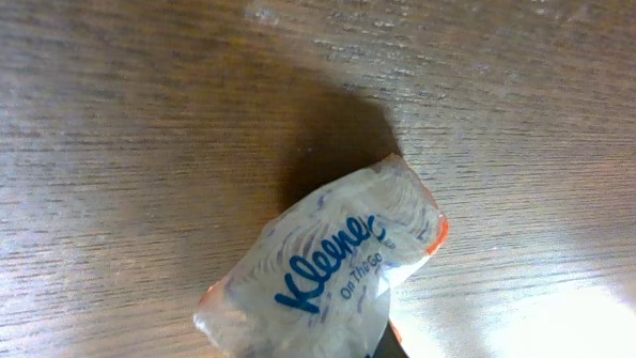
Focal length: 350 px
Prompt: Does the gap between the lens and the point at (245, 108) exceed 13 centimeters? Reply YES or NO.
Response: NO

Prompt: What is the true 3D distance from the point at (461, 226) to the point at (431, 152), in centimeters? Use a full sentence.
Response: The point at (461, 226) and the point at (431, 152) are 4.0 centimeters apart.

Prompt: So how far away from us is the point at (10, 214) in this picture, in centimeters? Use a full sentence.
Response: The depth of the point at (10, 214) is 6.4 centimeters.

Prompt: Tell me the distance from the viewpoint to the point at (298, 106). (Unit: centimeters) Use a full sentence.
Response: The point at (298, 106) has a depth from the camera of 6.3 centimeters.

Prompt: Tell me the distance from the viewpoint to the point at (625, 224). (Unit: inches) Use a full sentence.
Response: From where the picture was taken, the point at (625, 224) is about 5.7 inches away.

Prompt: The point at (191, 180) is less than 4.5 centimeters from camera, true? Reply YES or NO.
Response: NO

